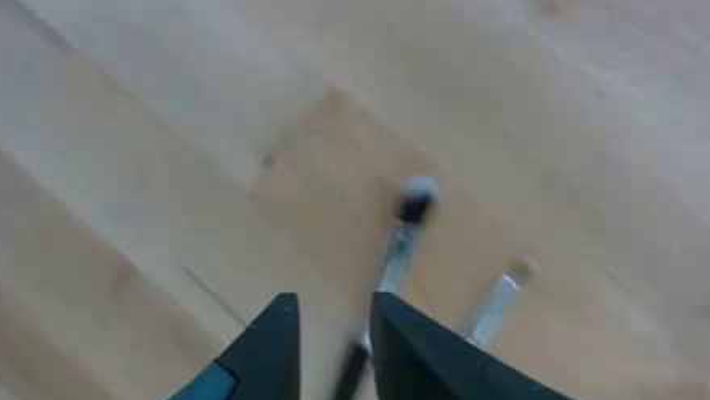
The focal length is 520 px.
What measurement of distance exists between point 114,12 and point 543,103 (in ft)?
0.444

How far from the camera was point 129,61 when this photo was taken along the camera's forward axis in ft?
0.547

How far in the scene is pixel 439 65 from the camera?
15.9cm

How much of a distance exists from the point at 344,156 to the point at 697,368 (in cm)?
11.9

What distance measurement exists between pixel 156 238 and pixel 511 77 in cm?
12.2

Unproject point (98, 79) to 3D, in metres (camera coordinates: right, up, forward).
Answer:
(-0.085, 0.040, 0.168)

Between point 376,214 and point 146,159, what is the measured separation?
0.255 feet

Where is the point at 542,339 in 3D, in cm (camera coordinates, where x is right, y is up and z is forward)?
(5.6, -4.2, 16.3)

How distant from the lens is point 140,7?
16.5cm

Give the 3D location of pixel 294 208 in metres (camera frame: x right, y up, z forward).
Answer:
(-0.019, -0.003, 0.166)

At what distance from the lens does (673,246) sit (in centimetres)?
15.7

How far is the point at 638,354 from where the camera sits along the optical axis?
16.1 cm

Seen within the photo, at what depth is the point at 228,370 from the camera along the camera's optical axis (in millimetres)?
69

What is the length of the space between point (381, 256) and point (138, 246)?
82mm

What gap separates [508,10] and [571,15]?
17mm

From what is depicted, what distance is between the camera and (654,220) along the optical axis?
0.157 metres

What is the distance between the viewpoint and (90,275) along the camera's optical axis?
175mm

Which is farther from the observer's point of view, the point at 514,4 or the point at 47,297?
the point at 47,297

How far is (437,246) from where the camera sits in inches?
6.43

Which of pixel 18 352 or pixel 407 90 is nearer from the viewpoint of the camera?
pixel 407 90
